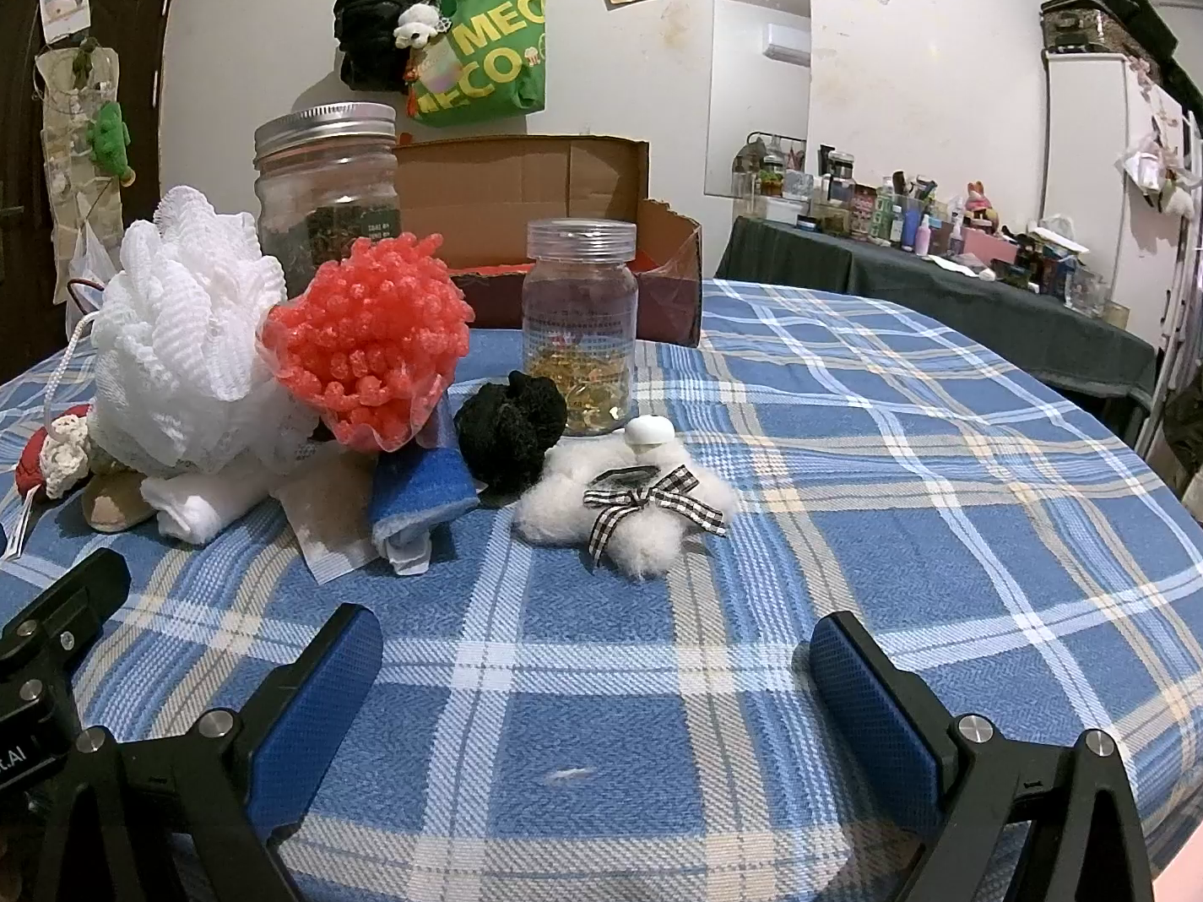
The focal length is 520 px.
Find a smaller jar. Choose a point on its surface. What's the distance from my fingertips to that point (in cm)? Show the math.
Where the fingertips would meet: at (597, 610), depth ≈ 12.9 cm
Smaller jar: at (581, 295), depth ≈ 17.5 cm
Forward = object depth − fingertip depth = 17.5 − 12.9 = 4.6 cm
Right of the fingertips ≈ -0.5 cm
Down from the fingertips ≈ -9.6 cm
Straight-line distance = √(forward² + right² + down²) = √(4.6² + (-0.5)² + (-9.6)²) = 10.7 cm
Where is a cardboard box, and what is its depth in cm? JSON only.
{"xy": [478, 192], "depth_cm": 46.4}
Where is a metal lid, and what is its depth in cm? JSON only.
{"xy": [337, 119], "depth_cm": 13.0}
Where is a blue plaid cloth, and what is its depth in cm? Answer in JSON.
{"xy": [590, 798], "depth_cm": 7.7}
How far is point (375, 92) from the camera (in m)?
1.049
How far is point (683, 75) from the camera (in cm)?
109.2
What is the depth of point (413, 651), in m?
0.104
